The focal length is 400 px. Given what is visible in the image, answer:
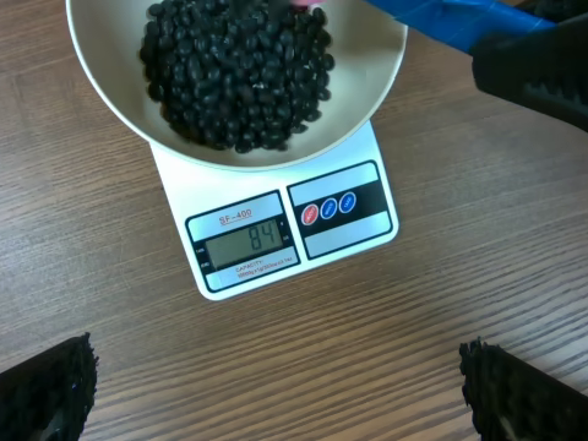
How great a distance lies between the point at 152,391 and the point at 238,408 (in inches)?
2.52

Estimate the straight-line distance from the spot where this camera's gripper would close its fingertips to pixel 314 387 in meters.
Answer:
0.229

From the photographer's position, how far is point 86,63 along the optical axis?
0.599 feet

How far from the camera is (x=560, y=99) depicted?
0.413 ft

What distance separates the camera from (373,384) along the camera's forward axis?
31.0 cm

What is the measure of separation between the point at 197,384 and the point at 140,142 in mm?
181

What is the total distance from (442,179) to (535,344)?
0.160 metres

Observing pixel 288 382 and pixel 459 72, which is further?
pixel 459 72

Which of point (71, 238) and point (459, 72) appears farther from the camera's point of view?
point (459, 72)

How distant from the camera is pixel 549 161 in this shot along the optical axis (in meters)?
0.333

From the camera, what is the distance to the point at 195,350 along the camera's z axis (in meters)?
0.291

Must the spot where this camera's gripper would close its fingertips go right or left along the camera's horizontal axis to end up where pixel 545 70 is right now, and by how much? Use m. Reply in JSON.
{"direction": "right", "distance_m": 0.078}

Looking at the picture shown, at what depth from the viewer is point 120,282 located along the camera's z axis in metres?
0.283

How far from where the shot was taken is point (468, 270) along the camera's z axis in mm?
322

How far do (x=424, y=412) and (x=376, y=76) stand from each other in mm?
259

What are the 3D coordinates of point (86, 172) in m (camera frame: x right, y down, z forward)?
(-0.148, -0.034, 0.280)

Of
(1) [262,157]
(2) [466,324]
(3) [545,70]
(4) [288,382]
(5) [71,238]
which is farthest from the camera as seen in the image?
(2) [466,324]

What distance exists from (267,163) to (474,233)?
19.7 cm

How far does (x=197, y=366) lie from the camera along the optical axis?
0.291m

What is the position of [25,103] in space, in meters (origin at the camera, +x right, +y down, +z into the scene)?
(-0.189, -0.082, 0.275)

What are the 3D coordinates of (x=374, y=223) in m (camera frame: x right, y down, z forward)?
(0.059, 0.002, 0.292)

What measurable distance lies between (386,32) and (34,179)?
0.824 feet

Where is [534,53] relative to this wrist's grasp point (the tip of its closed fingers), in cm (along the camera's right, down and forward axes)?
(7.3, -8.4, 2.3)

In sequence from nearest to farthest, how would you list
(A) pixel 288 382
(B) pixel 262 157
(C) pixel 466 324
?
1. (B) pixel 262 157
2. (A) pixel 288 382
3. (C) pixel 466 324

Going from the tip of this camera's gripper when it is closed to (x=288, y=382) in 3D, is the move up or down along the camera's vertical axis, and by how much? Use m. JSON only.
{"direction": "down", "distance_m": 0.089}

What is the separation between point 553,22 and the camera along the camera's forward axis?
0.402 ft

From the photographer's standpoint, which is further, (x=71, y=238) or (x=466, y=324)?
(x=466, y=324)
